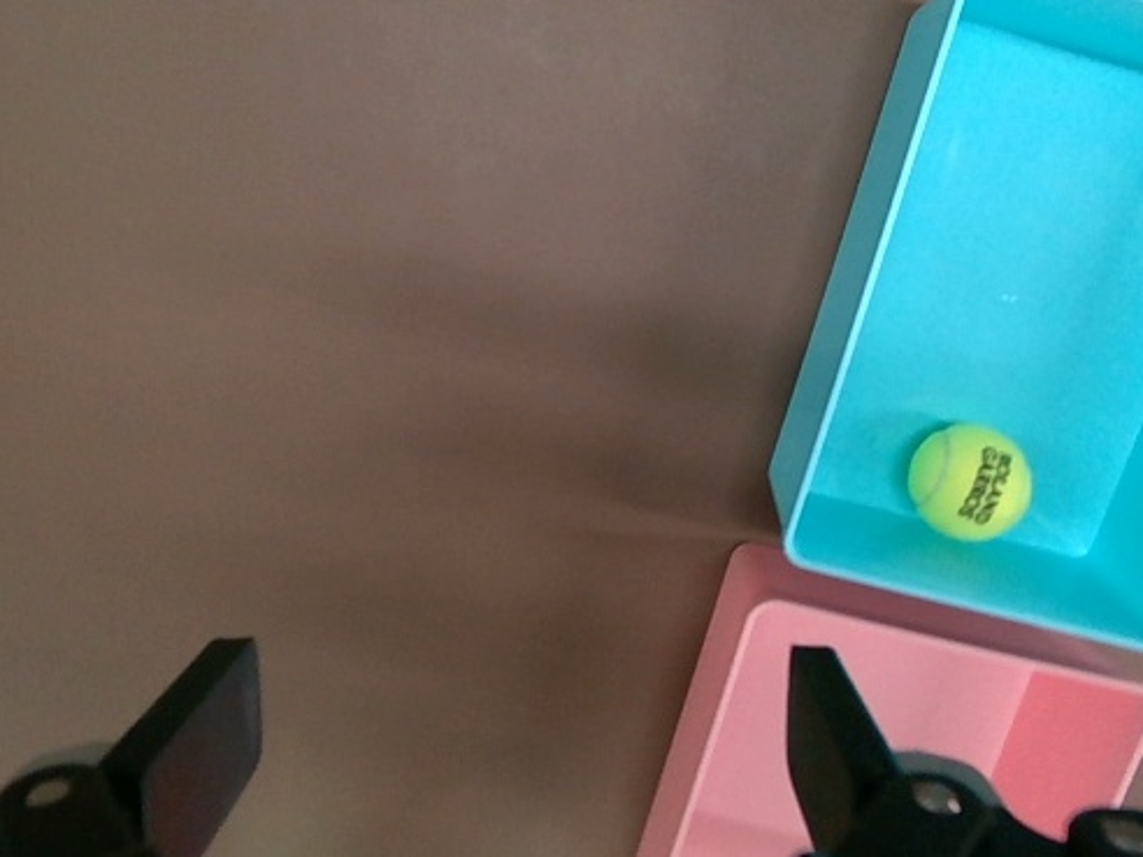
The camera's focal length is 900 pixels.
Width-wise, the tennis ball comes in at 3 in.
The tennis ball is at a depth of 21 in.
